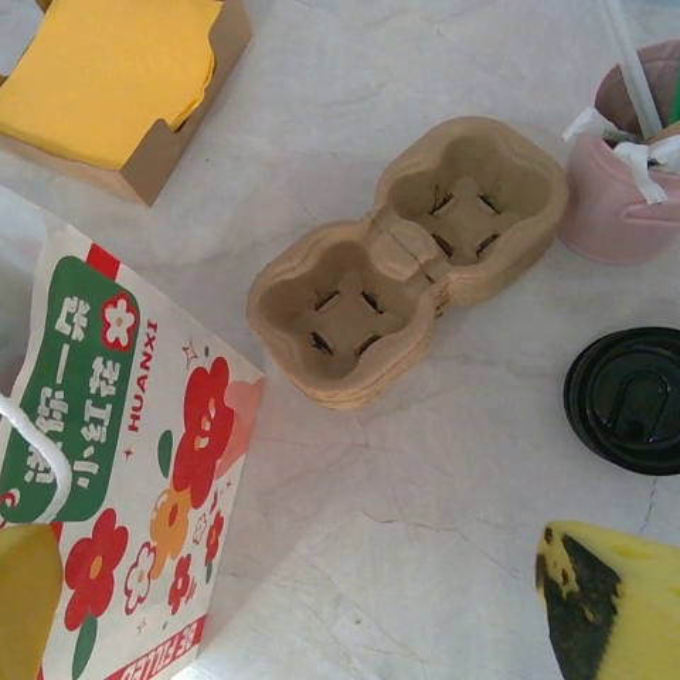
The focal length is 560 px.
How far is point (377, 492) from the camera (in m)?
0.39
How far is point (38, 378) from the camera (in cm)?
18.1
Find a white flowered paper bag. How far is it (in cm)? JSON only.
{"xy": [112, 468], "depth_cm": 22.6}
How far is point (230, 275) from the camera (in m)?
0.47
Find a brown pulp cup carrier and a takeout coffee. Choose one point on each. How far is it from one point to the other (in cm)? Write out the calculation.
Brown pulp cup carrier: pixel (407, 255), depth ~ 34.9 cm
Takeout coffee: pixel (649, 400), depth ~ 34.9 cm
Offset across the image ~ 17.9 cm
Depth offset = 34.9 - 34.9 = 0.0 cm
Total distance = sqrt(offset across the image**2 + depth offset**2) = sqrt(17.9**2 + 0.0**2) = 17.9 cm
